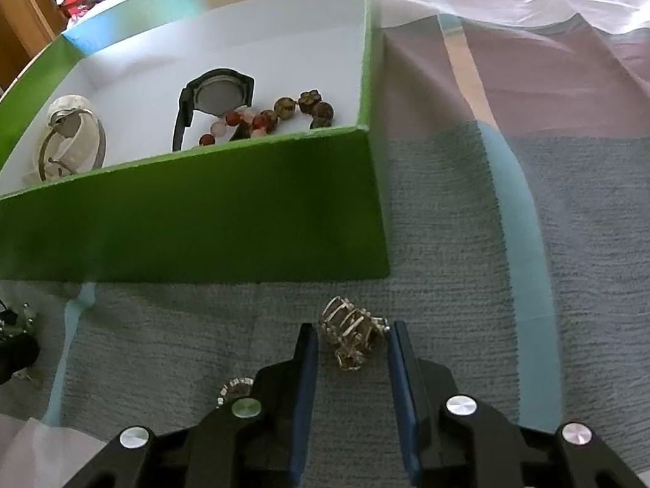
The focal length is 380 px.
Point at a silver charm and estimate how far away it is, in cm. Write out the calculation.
Position in the image: (348, 326)
Opposite edges: (322, 312), (371, 350)
Span in pixels = sqrt((371 - 322)^2 + (350 - 312)^2) = 62 px
Real span: about 2.2 cm
Depth = focal length * real span / span in pixels = 380 * 2.2 / 62 = 13.5 cm
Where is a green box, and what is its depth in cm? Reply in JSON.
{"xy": [283, 207], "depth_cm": 10.6}
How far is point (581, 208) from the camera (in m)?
0.147
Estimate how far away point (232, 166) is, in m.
0.091
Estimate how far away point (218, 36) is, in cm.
25.1
